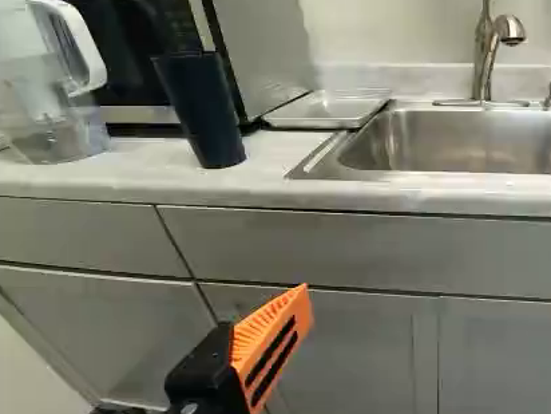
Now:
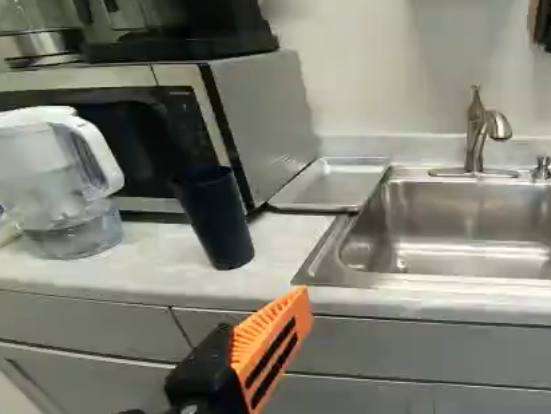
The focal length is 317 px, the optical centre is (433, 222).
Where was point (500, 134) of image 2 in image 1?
[513, 35]
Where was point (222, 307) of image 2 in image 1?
[212, 203]
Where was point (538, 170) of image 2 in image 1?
[550, 99]
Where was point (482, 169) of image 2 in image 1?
[490, 98]
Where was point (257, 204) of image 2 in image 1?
[250, 117]
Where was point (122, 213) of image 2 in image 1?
[109, 126]
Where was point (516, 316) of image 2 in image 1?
[531, 207]
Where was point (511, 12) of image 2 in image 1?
out of view
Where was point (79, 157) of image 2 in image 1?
[59, 43]
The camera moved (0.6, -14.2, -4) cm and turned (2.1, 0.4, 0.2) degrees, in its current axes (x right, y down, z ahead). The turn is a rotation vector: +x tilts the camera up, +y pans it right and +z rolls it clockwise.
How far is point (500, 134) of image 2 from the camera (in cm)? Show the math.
Match in image 1: (513, 35)
Lens distortion: small
With the camera's turn undone = (513, 35) rotated by (-2.1, -0.4, -0.2) degrees = (508, 50)
Shift in y = 50 − 134 = -84 px
Pixels from centre = 50 − 222 = -172 px
Depth = (focal length × move down − pixels from centre × move ahead) / shift = (317 × (-14.2) − (-172) × (-4)) / (-84) = (-4501.4 − 688) / (-84) = -5189.4 / (-84) = 61.8 cm
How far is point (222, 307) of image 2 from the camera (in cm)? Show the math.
Match in image 1: (212, 203)
Lens distortion: small
With the camera's turn undone = (212, 203) rotated by (-2.1, -0.4, -0.2) degrees = (209, 215)
Shift in y = 215 − 307 = -92 px
Pixels from centre = 215 − 222 = -7 px
Depth = (focal length × move down − pixels from centre × move ahead) / shift = (317 × (-14.2) − (-7) × (-4)) / (-92) = (-4501.4 − 28) / (-92) = -4529.4 / (-92) = 49.2 cm
